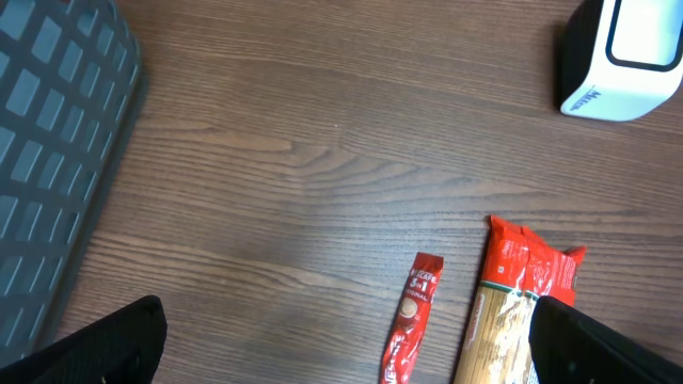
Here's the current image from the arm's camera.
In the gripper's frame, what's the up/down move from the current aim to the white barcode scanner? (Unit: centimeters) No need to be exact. 5 centimeters up
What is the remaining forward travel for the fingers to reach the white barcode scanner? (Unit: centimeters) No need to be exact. About 28 centimeters
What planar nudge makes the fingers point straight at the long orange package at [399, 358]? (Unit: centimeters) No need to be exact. 5 centimeters to the right and 19 centimeters down
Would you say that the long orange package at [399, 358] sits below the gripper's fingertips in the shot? Yes
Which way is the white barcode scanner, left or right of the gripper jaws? Right
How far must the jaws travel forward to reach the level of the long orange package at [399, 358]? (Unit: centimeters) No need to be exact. About 14 centimeters
